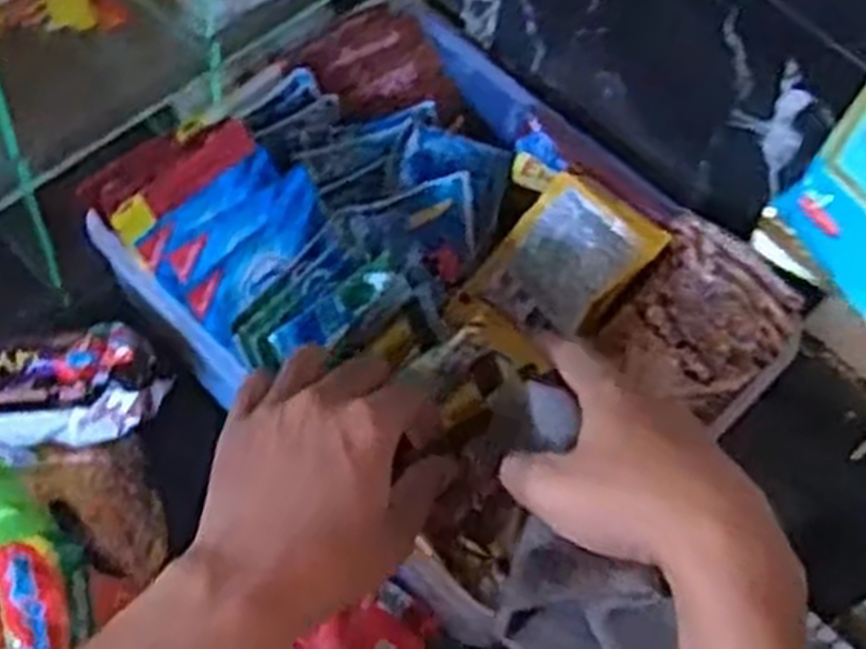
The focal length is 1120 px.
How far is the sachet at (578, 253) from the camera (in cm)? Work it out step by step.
Opposite edges: (620, 200), (516, 323)
True size ~ 9.4 cm
Apparent size = sqrt((620 - 516)**2 + (323 - 200)**2) = 161 px
Depth = focal length * true size / apparent size = 1120 * 9.4 / 161 = 65.4 cm
